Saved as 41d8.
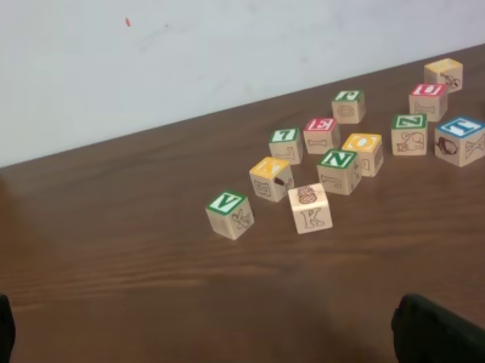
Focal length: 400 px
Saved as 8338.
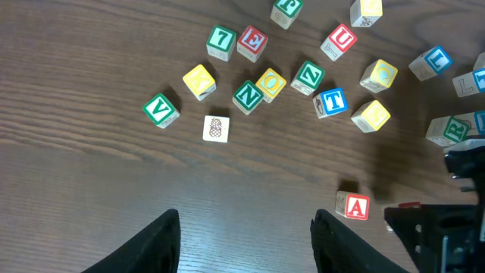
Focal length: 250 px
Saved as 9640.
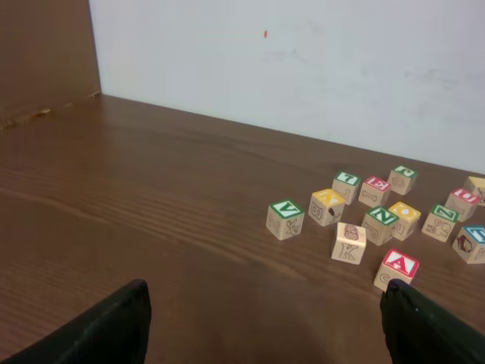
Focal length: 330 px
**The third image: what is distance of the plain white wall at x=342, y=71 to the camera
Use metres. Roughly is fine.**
0.55 metres

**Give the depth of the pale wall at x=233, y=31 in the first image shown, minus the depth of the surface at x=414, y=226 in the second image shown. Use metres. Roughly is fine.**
0.32 metres

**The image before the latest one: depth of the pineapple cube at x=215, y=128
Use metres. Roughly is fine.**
0.30 metres

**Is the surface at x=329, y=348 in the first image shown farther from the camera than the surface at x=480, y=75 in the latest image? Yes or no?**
no

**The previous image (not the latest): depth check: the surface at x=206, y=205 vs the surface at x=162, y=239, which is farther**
the surface at x=206, y=205

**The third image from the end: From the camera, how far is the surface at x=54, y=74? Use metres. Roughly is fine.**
0.59 metres

